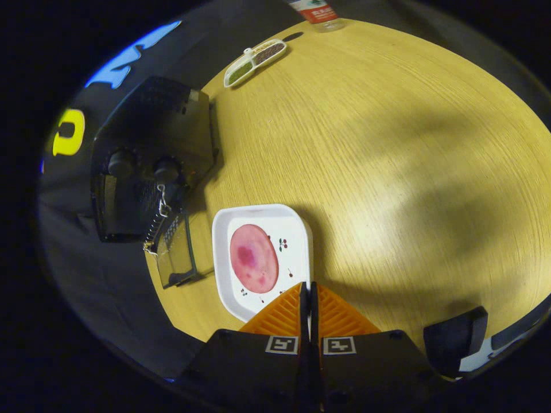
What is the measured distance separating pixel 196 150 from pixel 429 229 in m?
0.283

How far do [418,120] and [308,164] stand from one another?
0.118 m

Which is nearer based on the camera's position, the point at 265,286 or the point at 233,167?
the point at 265,286

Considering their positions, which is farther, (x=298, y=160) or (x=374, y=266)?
(x=298, y=160)

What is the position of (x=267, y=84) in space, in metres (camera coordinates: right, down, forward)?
(-0.029, -0.233, 0.243)

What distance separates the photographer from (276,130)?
0.678 feet

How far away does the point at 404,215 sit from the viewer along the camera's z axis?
0.371 feet

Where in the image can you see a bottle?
[318, 13]

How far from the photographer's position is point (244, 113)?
258 mm

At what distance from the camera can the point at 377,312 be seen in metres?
0.112

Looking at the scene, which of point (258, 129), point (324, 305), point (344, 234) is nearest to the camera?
point (324, 305)

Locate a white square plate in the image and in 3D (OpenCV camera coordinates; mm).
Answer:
(264, 221), at (-12, 17, 189)

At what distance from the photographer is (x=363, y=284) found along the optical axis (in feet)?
0.412

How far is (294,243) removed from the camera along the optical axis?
165mm

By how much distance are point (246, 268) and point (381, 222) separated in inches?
5.87

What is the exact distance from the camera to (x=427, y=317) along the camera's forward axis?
82 millimetres

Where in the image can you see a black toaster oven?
[152, 157]

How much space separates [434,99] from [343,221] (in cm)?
17.0

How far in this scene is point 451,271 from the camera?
80 mm

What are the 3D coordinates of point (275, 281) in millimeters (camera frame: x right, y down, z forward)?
(-3, 86, 172)
